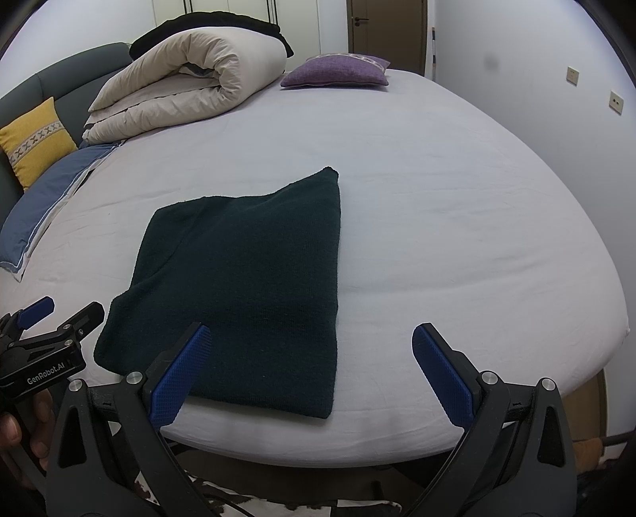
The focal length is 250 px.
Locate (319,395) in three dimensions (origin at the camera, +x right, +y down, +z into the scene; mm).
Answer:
(6, 119, 185)

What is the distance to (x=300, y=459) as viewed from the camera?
158 mm

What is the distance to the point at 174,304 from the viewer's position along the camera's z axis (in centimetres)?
24.7

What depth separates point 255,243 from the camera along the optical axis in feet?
0.990

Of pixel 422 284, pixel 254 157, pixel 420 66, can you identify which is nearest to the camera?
pixel 422 284

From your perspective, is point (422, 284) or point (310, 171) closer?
point (422, 284)

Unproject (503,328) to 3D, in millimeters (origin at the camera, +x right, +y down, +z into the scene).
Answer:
(215, 83, 207)

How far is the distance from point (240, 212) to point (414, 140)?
41.1 cm

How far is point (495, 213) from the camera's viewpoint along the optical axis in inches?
12.46

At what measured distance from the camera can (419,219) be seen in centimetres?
32.2

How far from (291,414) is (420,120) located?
28.13 inches

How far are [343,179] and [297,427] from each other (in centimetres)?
35.5

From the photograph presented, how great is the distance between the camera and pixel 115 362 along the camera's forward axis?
0.631 ft

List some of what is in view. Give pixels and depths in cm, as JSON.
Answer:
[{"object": "dark sweater", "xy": [247, 286], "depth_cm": 26.3}, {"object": "bed", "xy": [437, 167], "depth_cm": 40.4}]

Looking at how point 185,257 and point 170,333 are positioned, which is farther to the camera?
point 185,257

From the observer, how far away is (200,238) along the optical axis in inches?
12.55

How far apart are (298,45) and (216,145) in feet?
6.615

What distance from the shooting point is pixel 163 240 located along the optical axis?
0.325 metres
